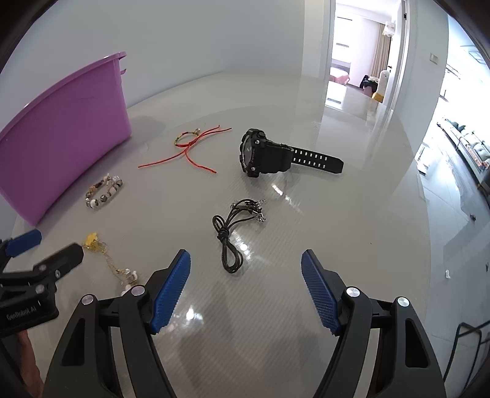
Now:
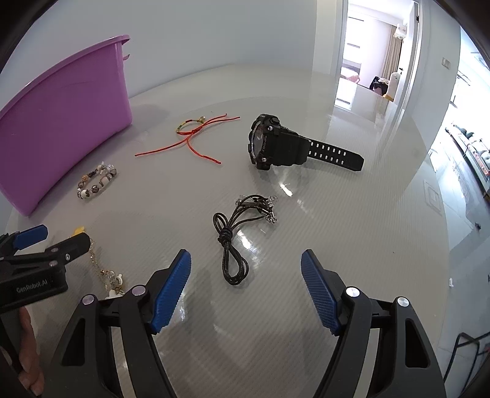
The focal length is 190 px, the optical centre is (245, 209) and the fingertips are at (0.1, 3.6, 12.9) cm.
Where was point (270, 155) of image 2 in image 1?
[258, 164]
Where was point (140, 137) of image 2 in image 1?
[140, 149]
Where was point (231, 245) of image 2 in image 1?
[229, 242]
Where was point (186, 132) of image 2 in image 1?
[184, 144]
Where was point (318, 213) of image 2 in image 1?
[304, 212]
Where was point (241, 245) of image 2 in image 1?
[236, 242]
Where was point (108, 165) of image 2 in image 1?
[114, 176]
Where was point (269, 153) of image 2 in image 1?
[257, 163]
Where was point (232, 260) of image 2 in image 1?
[230, 253]
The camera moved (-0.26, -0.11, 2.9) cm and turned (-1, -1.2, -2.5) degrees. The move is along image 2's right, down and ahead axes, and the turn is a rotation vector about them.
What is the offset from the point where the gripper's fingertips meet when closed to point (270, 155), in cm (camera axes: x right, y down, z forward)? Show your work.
In image 1: (258, 164)
Lens distortion: small
With the camera's turn undone = (258, 164) rotated by (1, 1.2, 2.5) degrees = (264, 161)
Parallax in x = 264 − 270 = -6 px, too small to triangulate
Depth by eye ≈ 15.7 cm
Right of the camera ≈ 2.2 cm
Down from the camera ≈ -4.6 cm
From the fingertips = (right, down, depth) − fingertips = (2.2, -4.6, 15.7) − (0.1, 3.6, 12.9) = (2.1, -8.2, 2.8) cm
Would closing now pinch that exact spot? no
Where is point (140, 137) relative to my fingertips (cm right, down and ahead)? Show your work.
In image 1: (140, 149)
Lens distortion: too large to triangulate
Depth by eye ≈ 25.6 cm
Right of the camera ≈ -17.1 cm
Down from the camera ≈ -11.7 cm
From the fingertips = (right, down, depth) − fingertips = (-17.1, -11.7, 25.6) − (0.1, 3.6, 12.9) = (-17.2, -15.3, 12.7) cm
Would closing now pinch that exact spot? no
